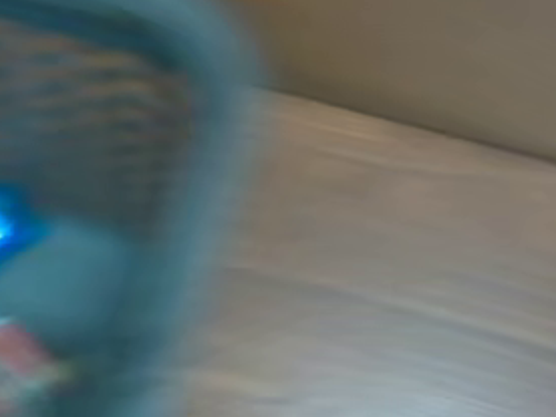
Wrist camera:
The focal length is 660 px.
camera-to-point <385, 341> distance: 52.4 centimeters
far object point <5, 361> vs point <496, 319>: Point <496, 319>
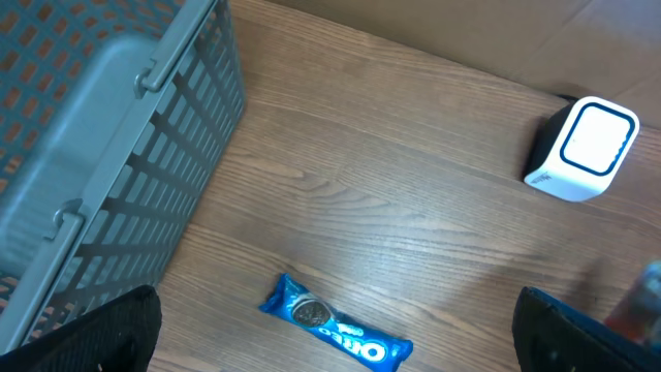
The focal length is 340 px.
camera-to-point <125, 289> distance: 33.1 centimeters
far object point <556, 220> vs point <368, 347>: Point <556, 220>
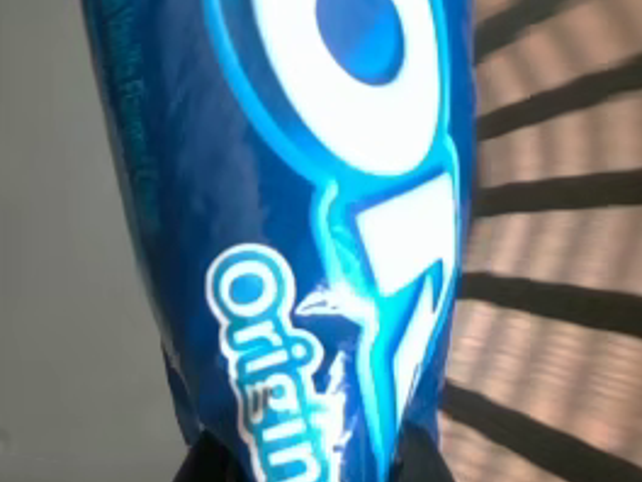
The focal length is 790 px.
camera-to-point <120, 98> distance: 8.0 centimeters
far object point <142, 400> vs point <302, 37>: Point <142, 400>
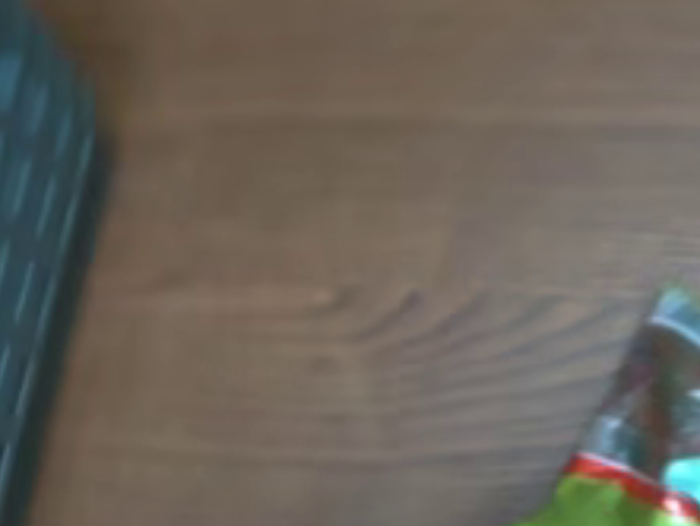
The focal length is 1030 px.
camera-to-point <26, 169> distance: 45.3 centimeters
